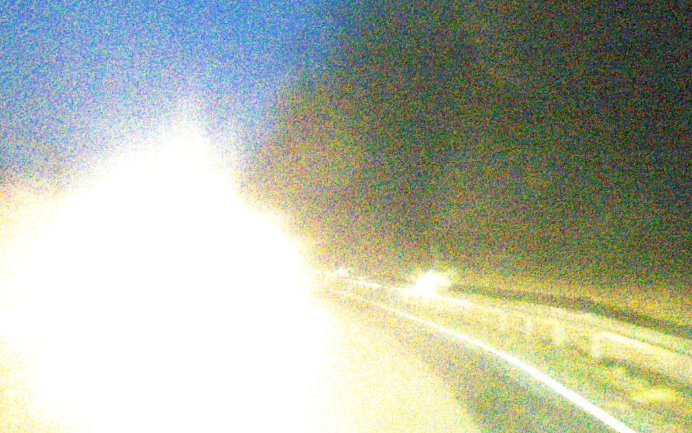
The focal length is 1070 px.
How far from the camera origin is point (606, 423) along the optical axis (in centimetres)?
1055

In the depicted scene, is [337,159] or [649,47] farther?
[337,159]

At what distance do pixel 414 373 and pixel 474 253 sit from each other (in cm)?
2293

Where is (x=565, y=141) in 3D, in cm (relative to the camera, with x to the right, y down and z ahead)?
(638, -207, 3074)

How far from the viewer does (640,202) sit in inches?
981

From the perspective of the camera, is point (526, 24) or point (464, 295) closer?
point (526, 24)

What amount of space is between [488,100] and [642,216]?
1113 cm

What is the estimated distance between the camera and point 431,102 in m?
41.1

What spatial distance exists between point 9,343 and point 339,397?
7.71m

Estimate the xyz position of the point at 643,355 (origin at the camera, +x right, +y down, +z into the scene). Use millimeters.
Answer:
(4873, 2171, 17187)

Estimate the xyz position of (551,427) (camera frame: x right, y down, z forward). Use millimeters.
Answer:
(2023, 1978, 10364)

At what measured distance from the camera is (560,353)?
17.4m

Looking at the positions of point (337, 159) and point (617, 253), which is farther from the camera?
point (337, 159)

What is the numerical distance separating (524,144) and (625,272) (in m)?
13.4

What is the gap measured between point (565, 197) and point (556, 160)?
1.52 meters

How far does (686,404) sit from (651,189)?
522 inches

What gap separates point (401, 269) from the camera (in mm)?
48638

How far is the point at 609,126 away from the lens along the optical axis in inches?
1142

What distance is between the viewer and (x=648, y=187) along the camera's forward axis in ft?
82.1

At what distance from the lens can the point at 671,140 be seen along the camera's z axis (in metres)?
23.6

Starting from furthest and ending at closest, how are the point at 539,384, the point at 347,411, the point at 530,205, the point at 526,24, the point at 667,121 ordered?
the point at 530,205 > the point at 526,24 > the point at 667,121 > the point at 539,384 > the point at 347,411

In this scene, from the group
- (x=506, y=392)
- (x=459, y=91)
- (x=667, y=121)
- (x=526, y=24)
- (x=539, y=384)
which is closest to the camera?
(x=506, y=392)

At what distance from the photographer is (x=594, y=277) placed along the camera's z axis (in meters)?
23.8
